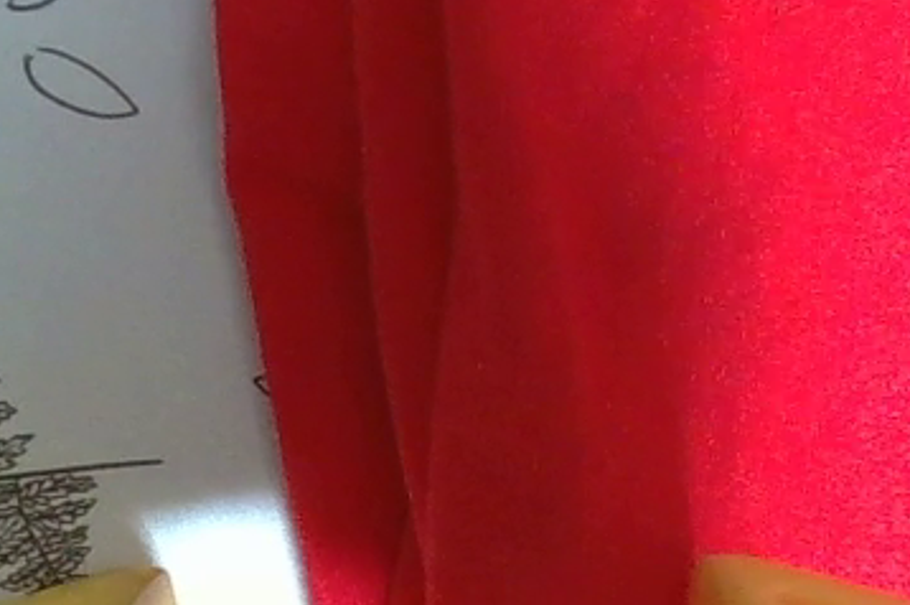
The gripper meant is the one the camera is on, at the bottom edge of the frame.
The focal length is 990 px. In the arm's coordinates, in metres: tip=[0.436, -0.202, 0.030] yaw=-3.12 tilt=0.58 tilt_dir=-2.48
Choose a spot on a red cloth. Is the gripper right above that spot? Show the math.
Red cloth: pixel (718, 3)
Going straight down, the gripper lands at: (429, 600)
Error right in the image: about 0.031 m
Error up in the image: about 0.056 m
Image right, in the arm's axes = (cos(yaw), sin(yaw)) = (cos(-3.12), sin(-3.12)) = (-1.000, -0.022)
Image up, in the arm's axes = (-sin(yaw), cos(yaw)) = (0.022, -1.000)
Move = error right * image right + error up * image up = 0.031 * (-1.000, -0.022) + 0.056 * (0.022, -1.000) = (-0.030, -0.057) m
Goal = tip + move = (0.436, -0.202) + (-0.030, -0.057) = (0.406, -0.259) m
Length of the move = sqrt((-0.030)^2 + (-0.057)^2) = 0.064 m
Lined up (within 0.02 m)? 0.064 >= 0.02, so no
